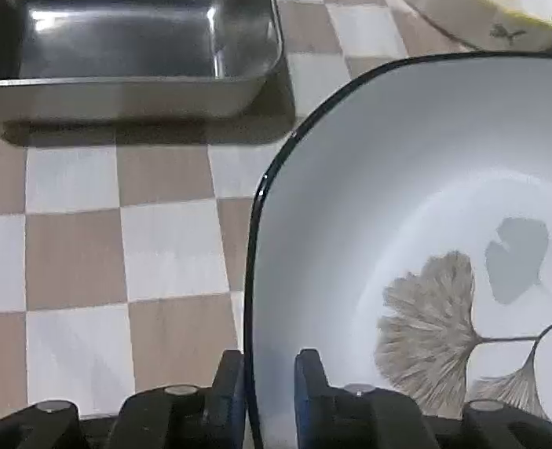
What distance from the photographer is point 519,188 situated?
0.630 feet

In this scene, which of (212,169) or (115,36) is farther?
(115,36)

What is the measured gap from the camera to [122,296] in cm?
21.1

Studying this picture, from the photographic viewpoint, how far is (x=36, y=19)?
0.867 ft

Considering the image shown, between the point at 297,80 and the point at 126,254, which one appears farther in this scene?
the point at 297,80

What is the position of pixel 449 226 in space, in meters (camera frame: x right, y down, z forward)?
(0.057, 0.001, 0.186)

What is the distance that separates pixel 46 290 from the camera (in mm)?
205

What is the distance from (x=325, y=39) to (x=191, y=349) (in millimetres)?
176

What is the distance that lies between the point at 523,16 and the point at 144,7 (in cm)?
19.8

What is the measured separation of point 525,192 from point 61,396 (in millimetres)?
178

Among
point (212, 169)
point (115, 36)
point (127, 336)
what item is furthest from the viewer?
point (115, 36)

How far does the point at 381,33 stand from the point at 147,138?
145 millimetres

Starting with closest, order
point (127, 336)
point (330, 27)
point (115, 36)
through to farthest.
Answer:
point (127, 336) < point (115, 36) < point (330, 27)

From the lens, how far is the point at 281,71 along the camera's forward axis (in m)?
0.277

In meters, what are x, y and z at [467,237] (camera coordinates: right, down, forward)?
(0.064, 0.004, 0.187)

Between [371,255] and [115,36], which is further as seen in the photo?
[115,36]

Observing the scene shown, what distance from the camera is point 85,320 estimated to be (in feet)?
0.667

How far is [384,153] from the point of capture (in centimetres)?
17.4

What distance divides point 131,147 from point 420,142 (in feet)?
0.404

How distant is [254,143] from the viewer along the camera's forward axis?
253 millimetres

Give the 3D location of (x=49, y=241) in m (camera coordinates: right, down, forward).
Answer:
(-0.087, 0.007, 0.214)

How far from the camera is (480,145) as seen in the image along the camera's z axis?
18.6 cm
